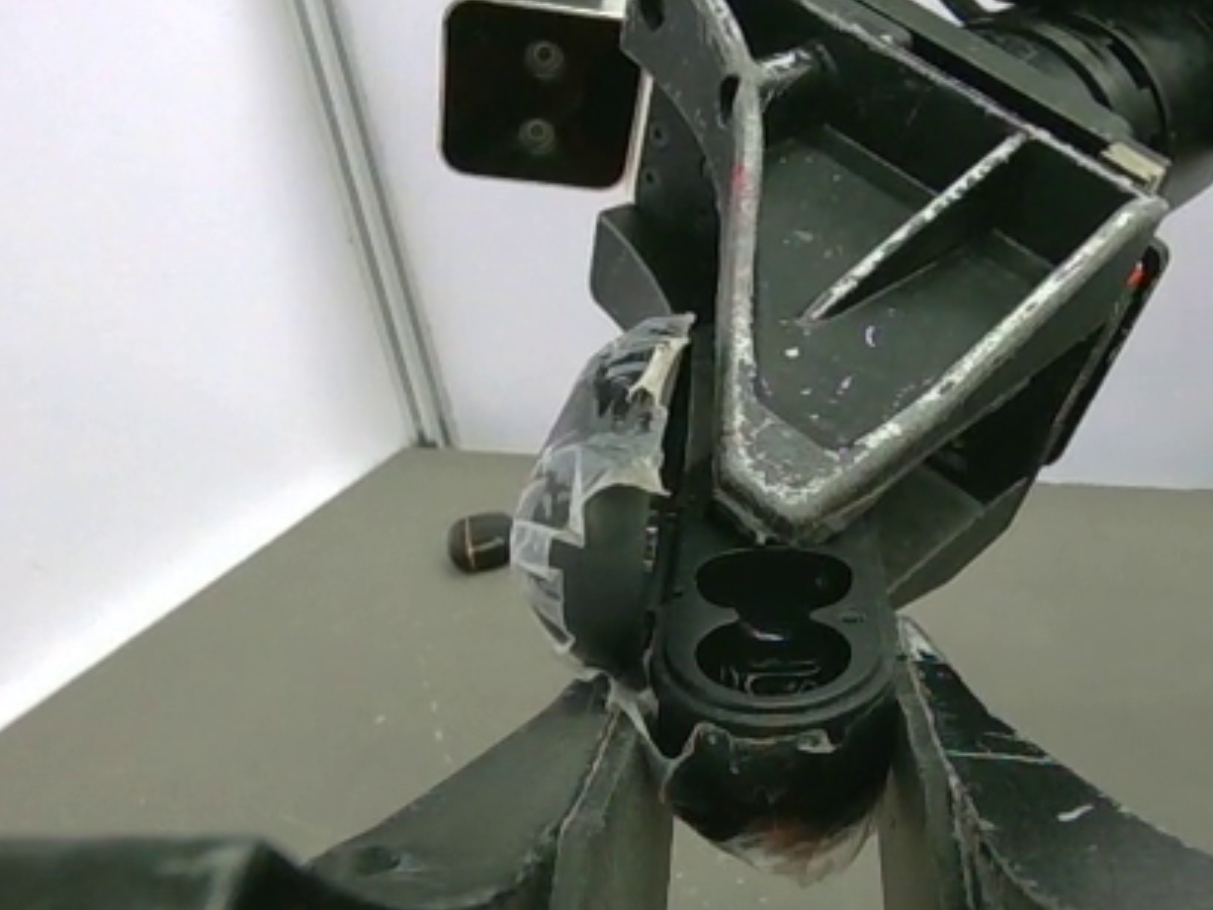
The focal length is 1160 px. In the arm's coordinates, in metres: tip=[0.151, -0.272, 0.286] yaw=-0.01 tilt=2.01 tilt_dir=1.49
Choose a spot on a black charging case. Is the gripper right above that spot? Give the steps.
Black charging case: at (760, 644)
Going straight down, the gripper lands at: (775, 645)
Offset right in the picture ≈ 0.001 m
Offset up in the picture ≈ -0.020 m
Picture right, in the arm's axes = (cos(yaw), sin(yaw)) = (cos(-0.01), sin(-0.01)) = (1.000, -0.010)
Picture up, in the arm's axes = (-sin(yaw), cos(yaw)) = (0.010, 1.000)
Move = offset right * picture right + offset up * picture up = 0.001 * (1.000, -0.010) + (-0.020) * (0.010, 1.000) = (0.001, -0.020) m
Goal = tip + move = (0.151, -0.272) + (0.001, -0.020) = (0.152, -0.292) m
Length of the move = sqrt(0.001^2 + (-0.020)^2) = 0.02002 m
Lined up (within 0.02 m)? 0.02002 >= 0.02, so no
